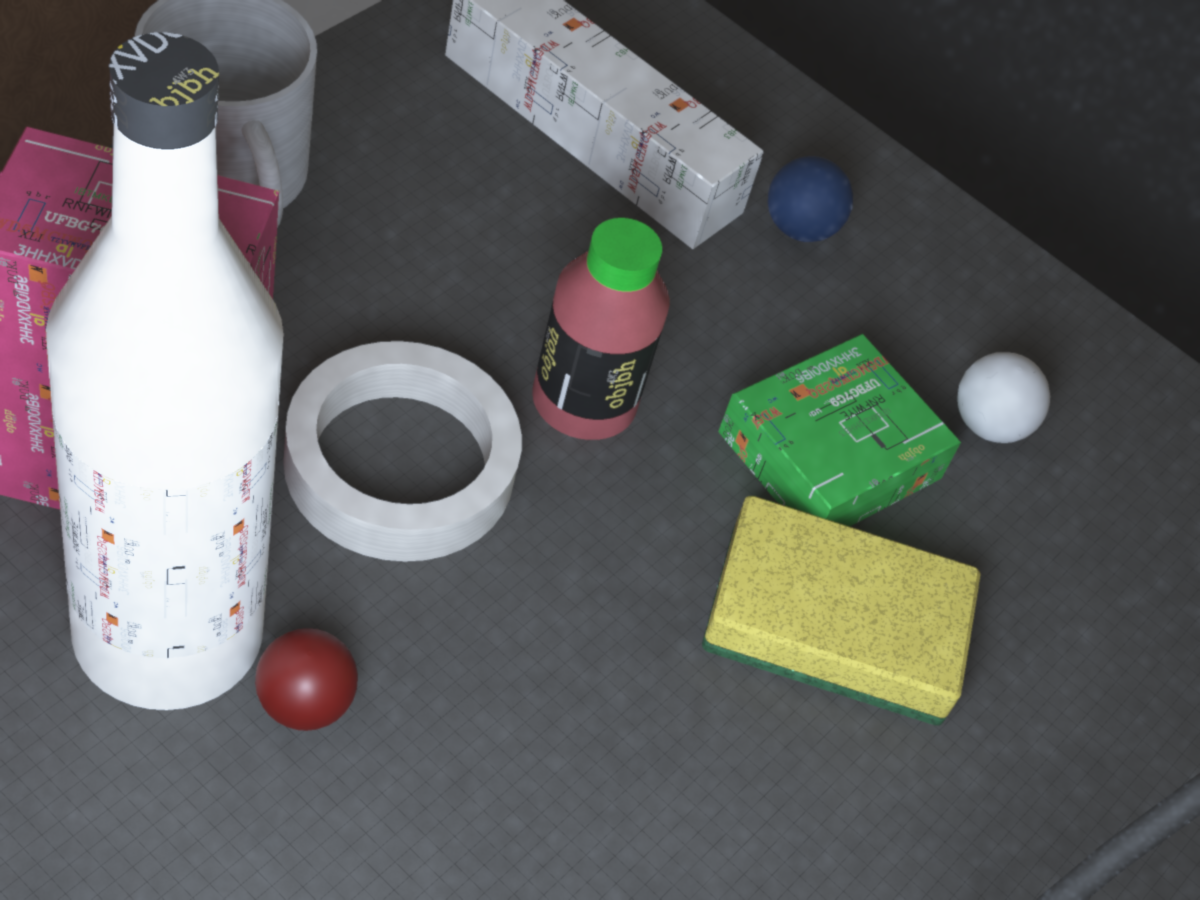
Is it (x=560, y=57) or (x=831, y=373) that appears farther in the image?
(x=560, y=57)

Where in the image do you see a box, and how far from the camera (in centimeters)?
(608, 111), 93.7 centimeters

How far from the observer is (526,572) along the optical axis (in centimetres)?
81.8

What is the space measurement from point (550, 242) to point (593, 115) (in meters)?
0.068

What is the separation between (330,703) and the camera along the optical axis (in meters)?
0.731

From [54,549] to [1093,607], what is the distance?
0.455 m

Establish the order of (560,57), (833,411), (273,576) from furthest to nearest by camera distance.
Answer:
(560,57) → (833,411) → (273,576)

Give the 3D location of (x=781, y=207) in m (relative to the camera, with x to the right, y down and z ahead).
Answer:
(0.090, -0.120, 0.943)

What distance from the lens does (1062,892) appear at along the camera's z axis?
0.578 metres

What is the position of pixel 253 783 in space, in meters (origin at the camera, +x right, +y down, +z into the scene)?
(-0.134, 0.129, 0.737)

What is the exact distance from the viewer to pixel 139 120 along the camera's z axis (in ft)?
1.744

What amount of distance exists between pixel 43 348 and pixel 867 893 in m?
0.383

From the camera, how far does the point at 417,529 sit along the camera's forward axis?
31.18 inches

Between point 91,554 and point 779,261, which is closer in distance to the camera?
point 91,554

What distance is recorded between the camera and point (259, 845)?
0.722 meters

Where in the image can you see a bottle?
[602,333]

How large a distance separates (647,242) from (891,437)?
15.0cm

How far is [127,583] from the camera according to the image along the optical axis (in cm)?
67.8

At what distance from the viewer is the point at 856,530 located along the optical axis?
0.830m
